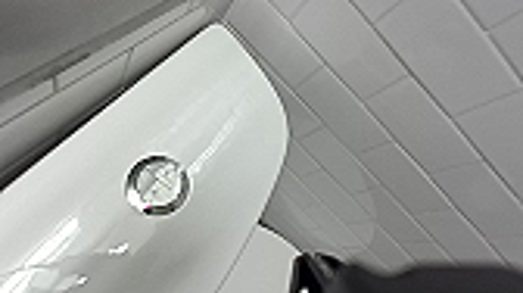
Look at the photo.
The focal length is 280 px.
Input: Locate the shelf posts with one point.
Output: can't see any shelf posts
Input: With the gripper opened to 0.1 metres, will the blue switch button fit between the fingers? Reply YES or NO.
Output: not in this picture
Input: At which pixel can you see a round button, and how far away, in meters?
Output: (157, 185), 0.27 metres
